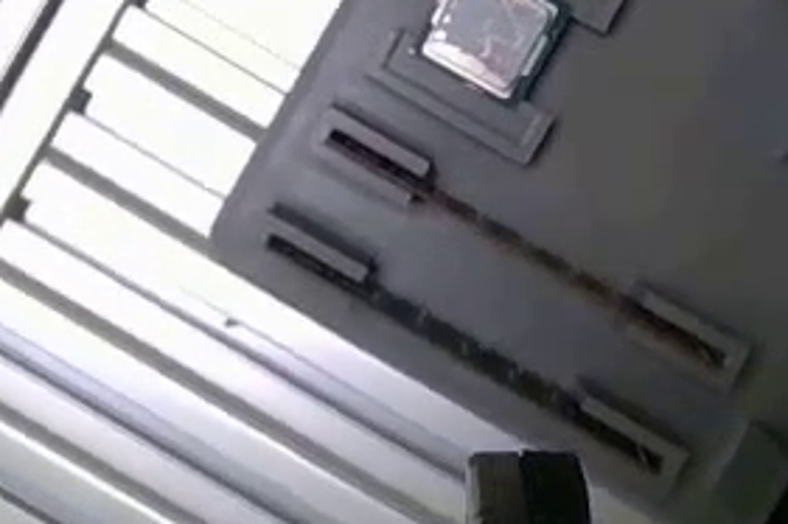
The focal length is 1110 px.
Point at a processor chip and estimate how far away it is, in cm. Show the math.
Pixel: (494, 29)
Endpoints: (438, 0), (541, 57)
Size in pixels = sqrt((541 - 438)**2 + (57 - 0)**2) = 118 px
Actual size ~ 3.5 cm
Distance from the camera = focal length * actual size / size in pixels = 1110 * 3.5 / 118 = 32.9 cm
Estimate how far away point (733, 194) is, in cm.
34.6
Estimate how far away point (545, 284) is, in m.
0.347
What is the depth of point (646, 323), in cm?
33.9
